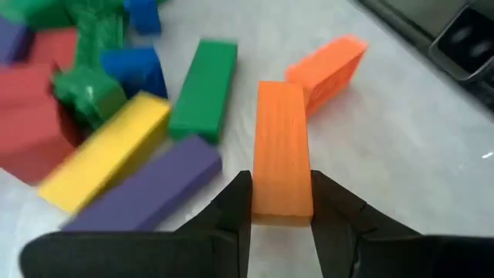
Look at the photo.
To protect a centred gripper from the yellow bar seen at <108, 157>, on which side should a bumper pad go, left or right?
left
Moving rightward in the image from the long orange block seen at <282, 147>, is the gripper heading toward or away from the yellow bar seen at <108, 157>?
away from
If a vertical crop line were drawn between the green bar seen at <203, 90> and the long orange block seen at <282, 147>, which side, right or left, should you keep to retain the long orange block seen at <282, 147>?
right
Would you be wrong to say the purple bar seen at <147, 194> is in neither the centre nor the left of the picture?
yes
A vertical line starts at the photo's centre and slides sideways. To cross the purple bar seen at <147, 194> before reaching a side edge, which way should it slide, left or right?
left
